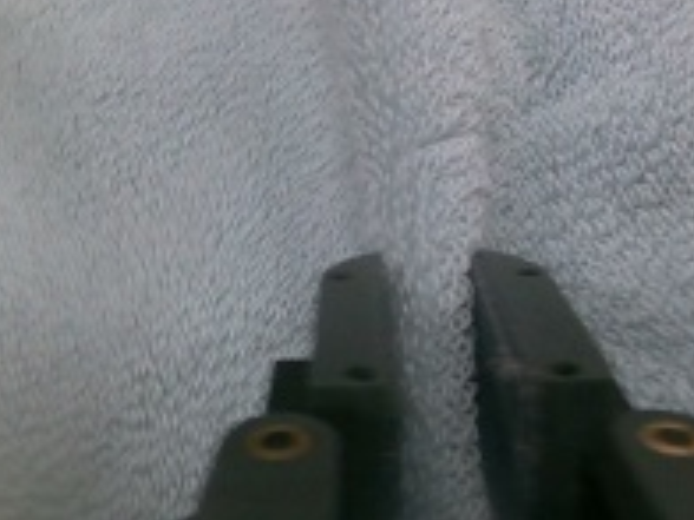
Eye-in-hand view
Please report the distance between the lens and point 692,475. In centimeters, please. 6 centimeters
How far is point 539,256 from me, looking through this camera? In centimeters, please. 11 centimeters
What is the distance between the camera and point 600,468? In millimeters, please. 71 millimeters
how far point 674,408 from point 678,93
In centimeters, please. 5 centimeters
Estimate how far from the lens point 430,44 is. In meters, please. 0.13 meters
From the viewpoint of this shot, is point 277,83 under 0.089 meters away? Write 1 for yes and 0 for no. 0
